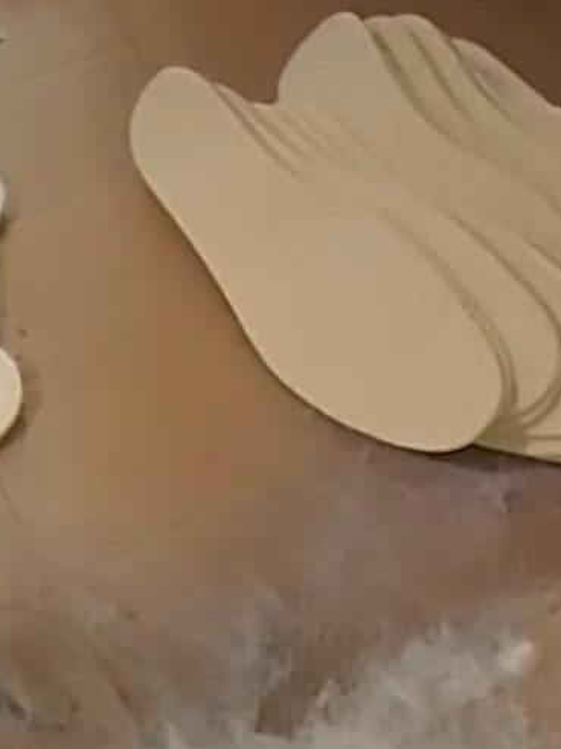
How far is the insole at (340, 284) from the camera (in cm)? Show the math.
Edges: (132, 113), (482, 435)
Actual size ≈ 24.5 cm
Size in pixels = √((482 − 132)² + (435 − 113)²) = 476 px
Focal length ≈ 1080 px
Depth = focal length × actual size / size in pixels = 1080 × 24.5 / 476 = 55.6 cm
